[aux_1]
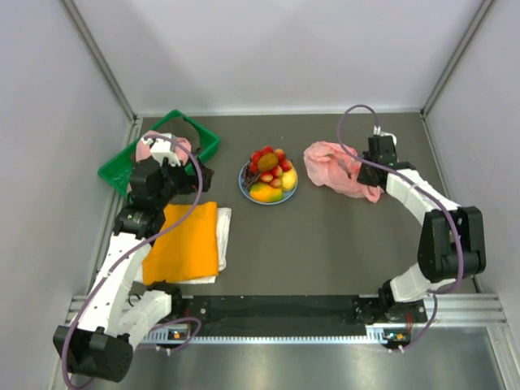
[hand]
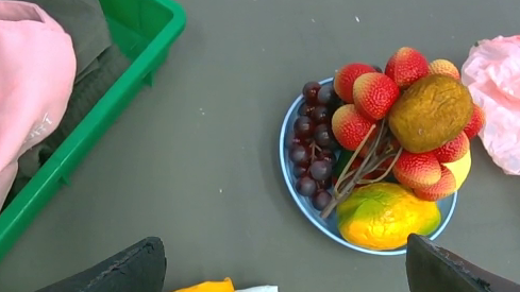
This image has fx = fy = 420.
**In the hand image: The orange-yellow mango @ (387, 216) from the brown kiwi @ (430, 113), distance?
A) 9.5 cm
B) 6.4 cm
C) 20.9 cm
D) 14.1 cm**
A)

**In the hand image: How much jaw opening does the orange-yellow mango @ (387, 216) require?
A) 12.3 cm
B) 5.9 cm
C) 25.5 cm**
B)

